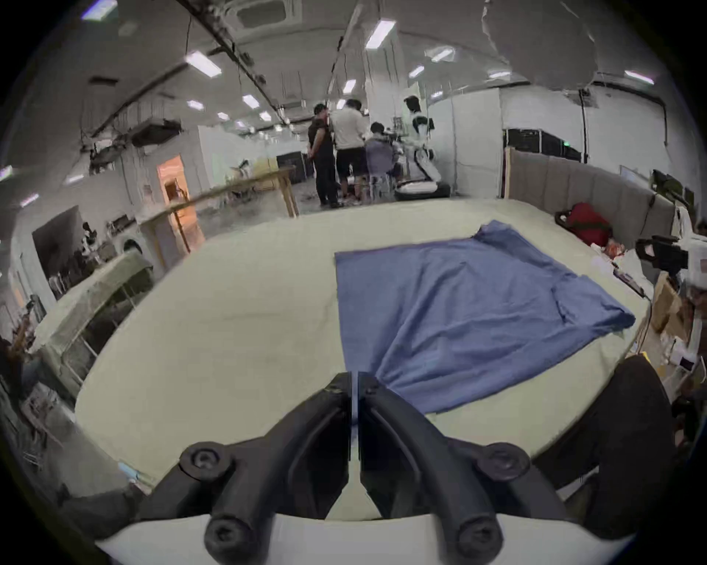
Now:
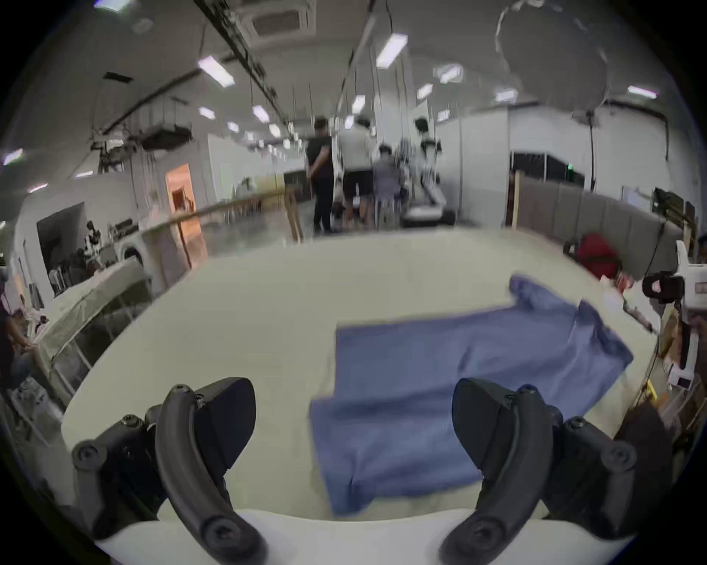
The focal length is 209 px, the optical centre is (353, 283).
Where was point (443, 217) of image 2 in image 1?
[437, 191]
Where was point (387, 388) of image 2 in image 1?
[382, 328]
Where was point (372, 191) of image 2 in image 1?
[365, 168]
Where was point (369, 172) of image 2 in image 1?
[361, 149]
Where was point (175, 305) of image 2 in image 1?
[178, 282]
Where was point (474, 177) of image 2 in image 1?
[468, 153]
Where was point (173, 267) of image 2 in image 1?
[173, 253]
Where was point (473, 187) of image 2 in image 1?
[467, 163]
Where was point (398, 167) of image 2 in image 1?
[391, 144]
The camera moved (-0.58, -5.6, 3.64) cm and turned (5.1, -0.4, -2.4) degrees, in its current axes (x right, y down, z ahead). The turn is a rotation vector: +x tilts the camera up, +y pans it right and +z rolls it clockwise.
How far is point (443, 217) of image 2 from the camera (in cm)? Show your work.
Match in image 1: (437, 191)
Lens distortion: too large to triangulate
Estimated depth ≈ 241.7 cm
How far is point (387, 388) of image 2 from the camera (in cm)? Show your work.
Match in image 1: (382, 328)
Lens distortion: too large to triangulate
Estimated depth ≈ 29.4 cm
